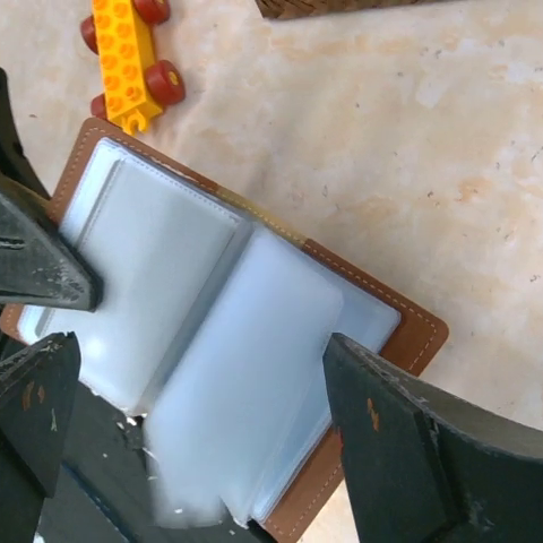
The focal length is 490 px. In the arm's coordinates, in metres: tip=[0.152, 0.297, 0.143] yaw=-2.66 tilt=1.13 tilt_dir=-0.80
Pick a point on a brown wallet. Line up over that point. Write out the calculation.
Brown wallet: at (420, 334)
Spot straight below the gripper: (241, 345)
Offset right in the image ≈ 0.058 m
Offset up in the image ≈ 0.003 m
Image right, in the arm's axes = (cos(yaw), sin(yaw)) = (cos(-2.66), sin(-2.66)) = (-0.886, -0.463)
Image up, in the arm's axes = (-sin(yaw), cos(yaw)) = (0.463, -0.886)
Move = offset right · image right + offset up · image up = 0.058 · (-0.886, -0.463) + 0.003 · (0.463, -0.886) = (-0.050, -0.030) m
New position = tip + move = (0.152, 0.297) + (-0.050, -0.030) = (0.102, 0.267) m
Distance to move = √((-0.050)² + (-0.030)²) = 0.058 m
Already lined up (within 0.02 m)? 0.058 ≥ 0.02, so no
